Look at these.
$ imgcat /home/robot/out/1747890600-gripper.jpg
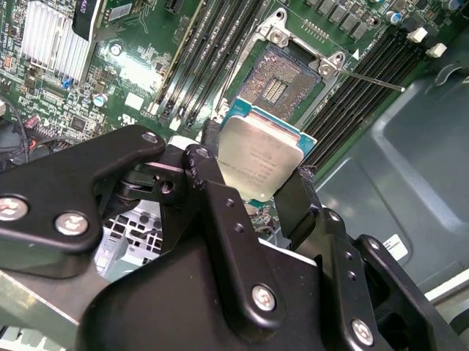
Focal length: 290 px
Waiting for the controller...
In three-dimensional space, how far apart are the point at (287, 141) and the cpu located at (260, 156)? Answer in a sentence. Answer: The estimated distance from the cpu located at (260, 156) to the point at (287, 141) is 1.5 centimetres.
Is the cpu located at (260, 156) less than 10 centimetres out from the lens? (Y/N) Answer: N
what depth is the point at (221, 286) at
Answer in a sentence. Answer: The distance between the lens and the point at (221, 286) is 6.5 centimetres.
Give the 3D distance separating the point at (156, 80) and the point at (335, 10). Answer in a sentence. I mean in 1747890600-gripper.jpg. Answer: The point at (335, 10) lies at a distance from the point at (156, 80) of about 14.1 centimetres.
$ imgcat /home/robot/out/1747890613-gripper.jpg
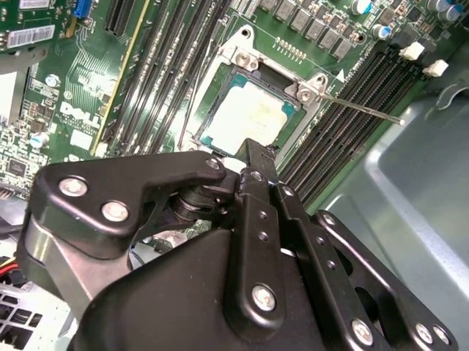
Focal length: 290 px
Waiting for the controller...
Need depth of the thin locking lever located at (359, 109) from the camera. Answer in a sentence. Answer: The range from the camera to the thin locking lever located at (359, 109) is 14.7 centimetres.
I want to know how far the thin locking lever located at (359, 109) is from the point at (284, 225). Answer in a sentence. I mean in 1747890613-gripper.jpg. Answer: The estimated distance from the point at (284, 225) to the thin locking lever located at (359, 109) is 7.9 centimetres.
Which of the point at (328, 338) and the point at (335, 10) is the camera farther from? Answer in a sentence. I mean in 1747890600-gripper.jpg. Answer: Depth comparison of the point at (328, 338) and the point at (335, 10): the farther is the point at (335, 10).
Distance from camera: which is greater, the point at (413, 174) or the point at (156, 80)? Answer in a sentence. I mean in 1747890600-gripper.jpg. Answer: Between the point at (413, 174) and the point at (156, 80), the more distant from the lens is the point at (156, 80).
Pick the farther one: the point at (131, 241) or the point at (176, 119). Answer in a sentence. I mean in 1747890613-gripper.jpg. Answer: Between the point at (131, 241) and the point at (176, 119), the more distant from the lens is the point at (176, 119).
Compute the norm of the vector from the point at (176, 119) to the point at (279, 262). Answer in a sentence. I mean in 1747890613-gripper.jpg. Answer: Measured point to point, the point at (176, 119) and the point at (279, 262) are 14.3 centimetres apart.
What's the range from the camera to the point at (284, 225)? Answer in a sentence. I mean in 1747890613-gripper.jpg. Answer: The distance between the lens and the point at (284, 225) is 10.7 centimetres.
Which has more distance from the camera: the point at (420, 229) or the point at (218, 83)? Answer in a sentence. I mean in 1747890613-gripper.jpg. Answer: Between the point at (218, 83) and the point at (420, 229), the object deeper in the scene is the point at (218, 83).
